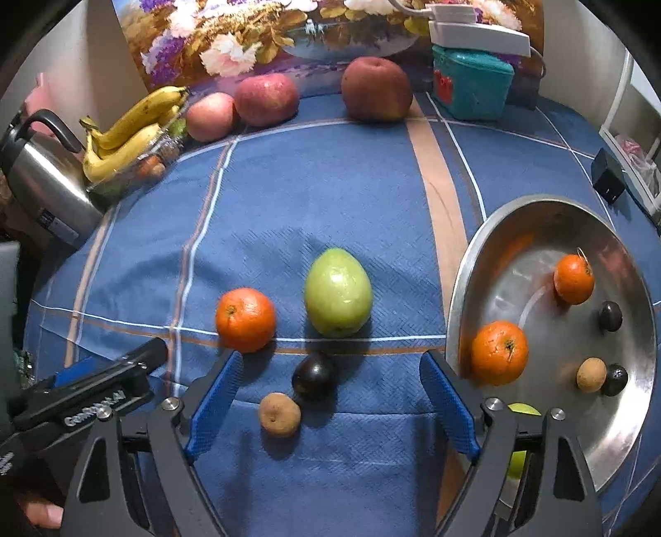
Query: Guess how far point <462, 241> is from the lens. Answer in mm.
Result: Depth: 158mm.
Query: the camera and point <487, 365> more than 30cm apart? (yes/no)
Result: no
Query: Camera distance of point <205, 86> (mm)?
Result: Somewhere near 245mm.
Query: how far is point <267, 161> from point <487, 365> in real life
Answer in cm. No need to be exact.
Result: My estimate is 25cm.
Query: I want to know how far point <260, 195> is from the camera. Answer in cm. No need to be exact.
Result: Depth: 21cm.
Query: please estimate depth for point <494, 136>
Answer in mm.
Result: Somewhere near 196mm.
